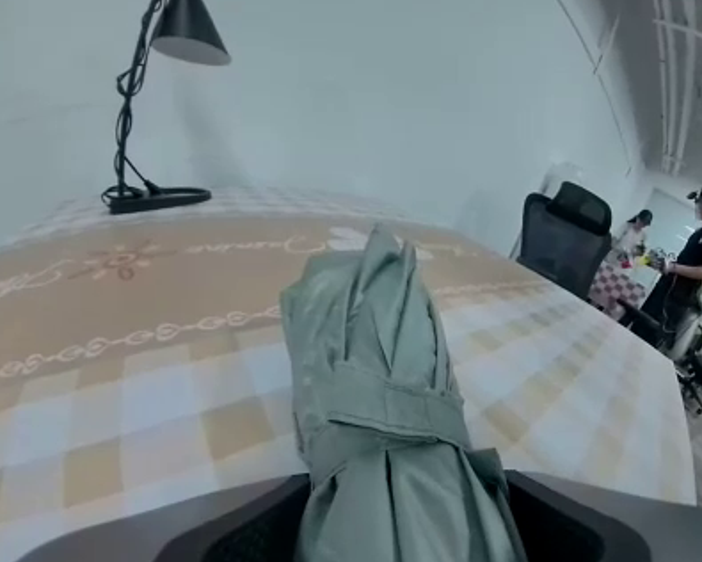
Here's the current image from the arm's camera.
(1) Would you say the surface at [450, 411] lies more than 20 centimetres from where the camera is?
Solution: no
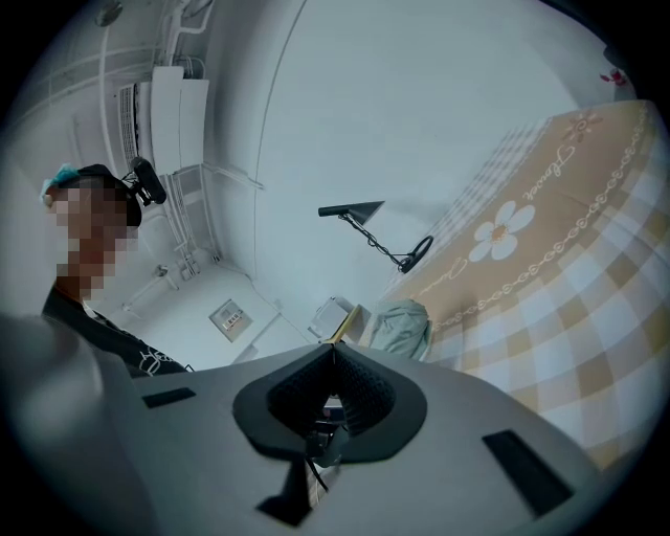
(2) Would you say the surface at [412, 175] lies more than 29 centimetres from where the camera is?
Solution: yes
